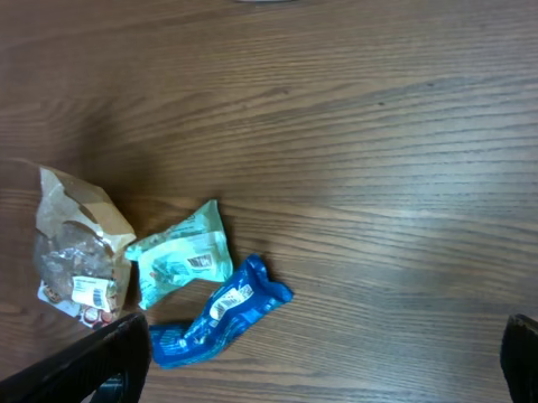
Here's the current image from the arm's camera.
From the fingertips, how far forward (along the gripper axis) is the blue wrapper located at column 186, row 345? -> 0.187 m or so.
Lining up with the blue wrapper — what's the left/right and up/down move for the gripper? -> 0.134 m to the left and 0.202 m down, roughly.
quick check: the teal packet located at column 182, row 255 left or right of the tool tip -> My answer: left.
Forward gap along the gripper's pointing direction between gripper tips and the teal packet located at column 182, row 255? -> The teal packet located at column 182, row 255: 0.242 m.
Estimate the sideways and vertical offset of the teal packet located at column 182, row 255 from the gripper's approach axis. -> The sideways and vertical offset from the gripper's axis to the teal packet located at column 182, row 255 is 0.147 m to the left and 0.136 m down.
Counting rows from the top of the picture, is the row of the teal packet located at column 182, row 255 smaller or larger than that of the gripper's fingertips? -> The row number is smaller for the teal packet located at column 182, row 255.
